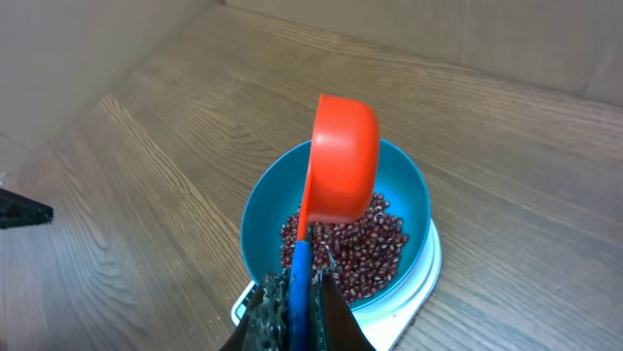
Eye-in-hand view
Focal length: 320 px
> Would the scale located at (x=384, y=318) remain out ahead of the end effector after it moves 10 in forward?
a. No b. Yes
a. No
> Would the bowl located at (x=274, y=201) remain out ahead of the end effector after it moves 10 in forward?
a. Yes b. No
b. No
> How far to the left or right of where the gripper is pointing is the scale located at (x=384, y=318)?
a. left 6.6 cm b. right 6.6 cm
b. right 6.6 cm
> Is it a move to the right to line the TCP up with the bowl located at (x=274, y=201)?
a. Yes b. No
b. No
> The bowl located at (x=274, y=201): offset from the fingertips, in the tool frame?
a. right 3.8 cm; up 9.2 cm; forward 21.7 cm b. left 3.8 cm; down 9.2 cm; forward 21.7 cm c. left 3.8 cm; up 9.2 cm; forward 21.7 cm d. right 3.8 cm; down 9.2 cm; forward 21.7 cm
b. left 3.8 cm; down 9.2 cm; forward 21.7 cm
